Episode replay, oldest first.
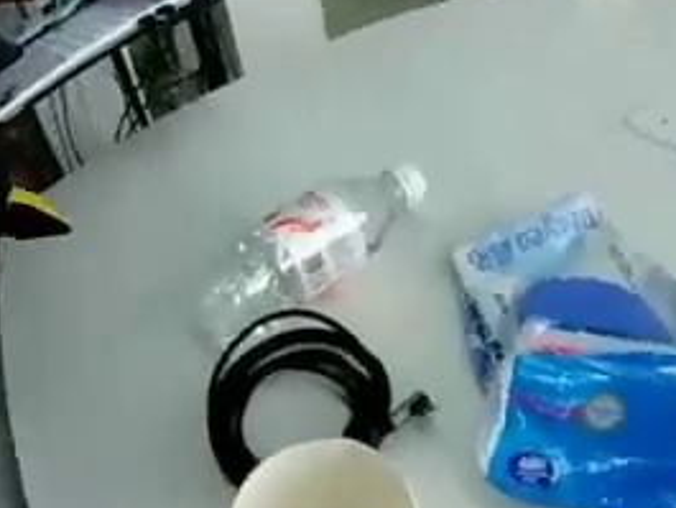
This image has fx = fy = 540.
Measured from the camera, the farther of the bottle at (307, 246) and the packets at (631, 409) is the bottle.
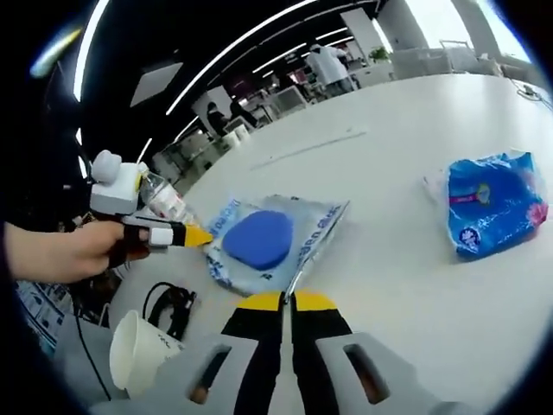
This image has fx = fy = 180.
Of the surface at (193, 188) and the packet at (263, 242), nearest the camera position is the packet at (263, 242).
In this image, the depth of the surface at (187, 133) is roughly 4569 millimetres.
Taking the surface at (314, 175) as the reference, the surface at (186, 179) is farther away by 4290 millimetres.
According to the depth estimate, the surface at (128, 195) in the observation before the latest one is 542 millimetres from the camera.
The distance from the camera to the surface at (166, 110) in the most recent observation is 3736 millimetres.
